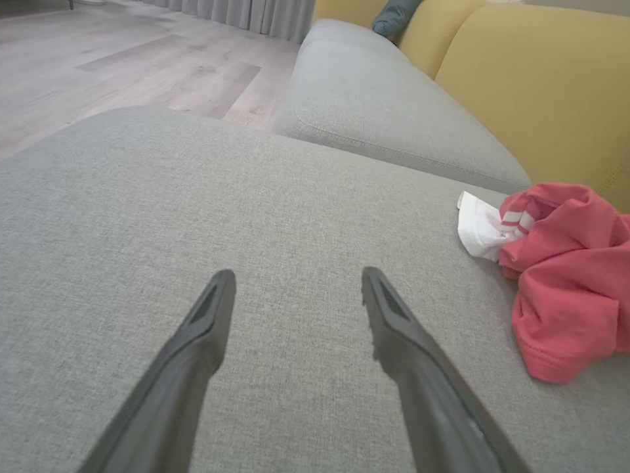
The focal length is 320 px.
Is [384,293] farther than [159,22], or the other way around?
[159,22]

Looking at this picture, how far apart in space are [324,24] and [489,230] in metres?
2.063

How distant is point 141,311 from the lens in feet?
0.581

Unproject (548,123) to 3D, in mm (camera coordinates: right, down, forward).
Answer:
(532, -257, 753)

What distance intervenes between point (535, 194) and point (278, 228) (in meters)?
0.195

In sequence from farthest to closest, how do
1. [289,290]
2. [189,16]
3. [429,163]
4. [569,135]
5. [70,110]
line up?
[189,16] > [70,110] > [569,135] > [429,163] > [289,290]

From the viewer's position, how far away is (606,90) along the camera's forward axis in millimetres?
636

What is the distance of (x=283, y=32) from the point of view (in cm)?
331.0

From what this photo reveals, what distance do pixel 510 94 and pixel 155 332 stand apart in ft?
3.523

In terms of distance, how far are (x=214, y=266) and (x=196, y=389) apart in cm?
15.1

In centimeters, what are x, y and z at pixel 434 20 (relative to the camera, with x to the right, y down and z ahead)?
(60.1, -109.1, 166.7)

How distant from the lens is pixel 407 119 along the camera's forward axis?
689 mm

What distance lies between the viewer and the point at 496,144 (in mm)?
779

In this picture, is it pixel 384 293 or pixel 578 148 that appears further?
pixel 578 148

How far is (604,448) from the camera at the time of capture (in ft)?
0.616

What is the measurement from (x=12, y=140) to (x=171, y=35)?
1.862 metres

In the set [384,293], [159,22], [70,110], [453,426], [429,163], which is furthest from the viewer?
[159,22]

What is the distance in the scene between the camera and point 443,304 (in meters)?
0.239

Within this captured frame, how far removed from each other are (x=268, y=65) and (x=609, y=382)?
2519 millimetres

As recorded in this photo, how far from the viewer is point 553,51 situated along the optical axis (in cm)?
80.7

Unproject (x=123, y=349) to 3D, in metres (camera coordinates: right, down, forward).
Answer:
(-0.102, 0.060, 0.160)

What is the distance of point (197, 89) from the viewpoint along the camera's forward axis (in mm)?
1570

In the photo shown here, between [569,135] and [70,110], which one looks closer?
[569,135]
